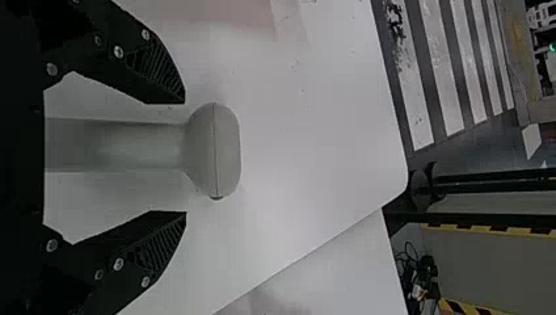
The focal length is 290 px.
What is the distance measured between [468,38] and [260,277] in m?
4.306

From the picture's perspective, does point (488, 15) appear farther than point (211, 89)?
Yes

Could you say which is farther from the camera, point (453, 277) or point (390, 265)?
point (453, 277)

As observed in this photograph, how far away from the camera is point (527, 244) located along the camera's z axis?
1.672 metres

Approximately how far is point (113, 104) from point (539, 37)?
9.678m

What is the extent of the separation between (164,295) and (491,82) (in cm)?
497.0

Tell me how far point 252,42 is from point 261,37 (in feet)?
0.052

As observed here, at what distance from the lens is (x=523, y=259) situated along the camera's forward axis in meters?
1.690

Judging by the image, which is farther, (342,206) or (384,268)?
(384,268)

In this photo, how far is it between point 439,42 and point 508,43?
3.430 metres

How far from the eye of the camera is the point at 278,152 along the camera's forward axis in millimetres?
305

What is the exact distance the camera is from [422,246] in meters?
2.083

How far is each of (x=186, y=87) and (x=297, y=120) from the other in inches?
5.15

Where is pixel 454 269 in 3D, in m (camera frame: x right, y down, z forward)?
(1.202, 0.794, 1.976)

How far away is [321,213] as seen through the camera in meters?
0.337

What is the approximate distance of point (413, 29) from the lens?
96.60 inches

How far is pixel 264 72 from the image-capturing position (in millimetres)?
305

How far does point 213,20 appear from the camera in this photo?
27.1 cm

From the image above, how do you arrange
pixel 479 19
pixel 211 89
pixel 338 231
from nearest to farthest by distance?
pixel 211 89 → pixel 338 231 → pixel 479 19

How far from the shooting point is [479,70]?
3.677m

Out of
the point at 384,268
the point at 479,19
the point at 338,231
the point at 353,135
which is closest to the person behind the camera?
the point at 338,231

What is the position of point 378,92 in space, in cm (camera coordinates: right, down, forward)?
(15.3, -10.2, 45.5)

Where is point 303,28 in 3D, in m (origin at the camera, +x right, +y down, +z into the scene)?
(0.026, -0.160, 0.355)
